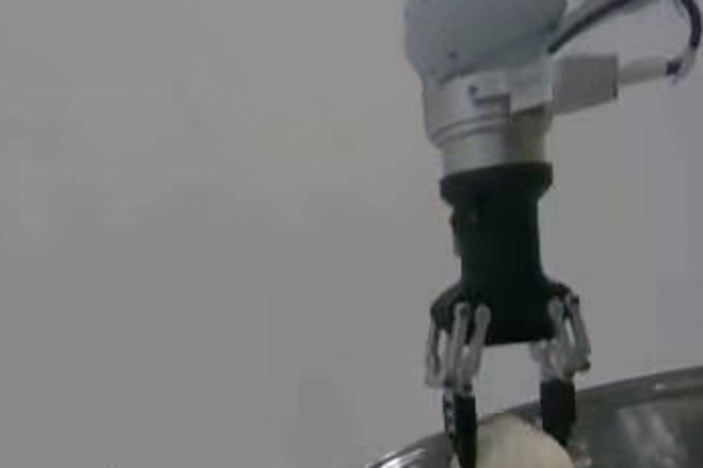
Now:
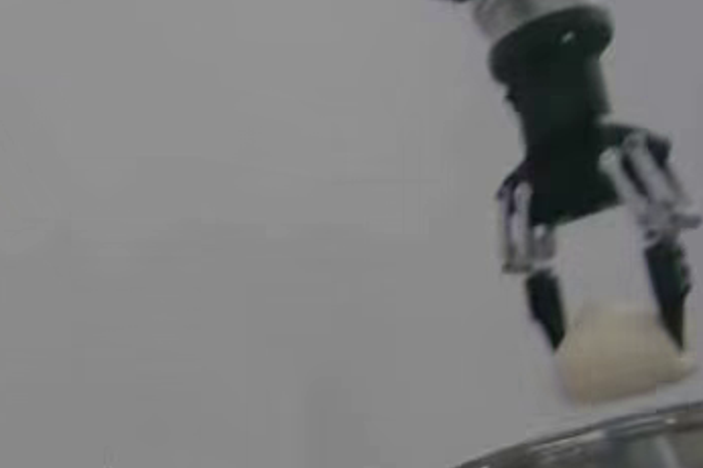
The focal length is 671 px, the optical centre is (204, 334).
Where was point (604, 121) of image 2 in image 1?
moved
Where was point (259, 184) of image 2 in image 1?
[264, 147]
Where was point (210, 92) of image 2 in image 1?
[217, 53]
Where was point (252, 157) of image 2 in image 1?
[258, 120]
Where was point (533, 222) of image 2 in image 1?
moved
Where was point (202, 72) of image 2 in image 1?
[209, 32]
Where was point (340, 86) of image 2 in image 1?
[348, 49]
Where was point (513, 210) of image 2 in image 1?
moved
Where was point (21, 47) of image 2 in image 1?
[27, 3]
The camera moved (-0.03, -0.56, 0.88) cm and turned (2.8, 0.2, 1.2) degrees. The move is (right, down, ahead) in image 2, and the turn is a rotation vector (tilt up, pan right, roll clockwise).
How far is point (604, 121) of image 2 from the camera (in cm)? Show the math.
Same point in image 1: it moved, so can't triangulate
Depth: about 36.6 cm
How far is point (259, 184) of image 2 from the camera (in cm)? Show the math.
Same point in image 1: (264, 147)
Lens distortion: small
Corrected for the turn = (264, 147) rotated by (-2.8, -0.2, -1.2) degrees = (257, 181)
Disparity in y = 181 - 184 = -3 px, too small to triangulate
Depth: about 69.3 cm
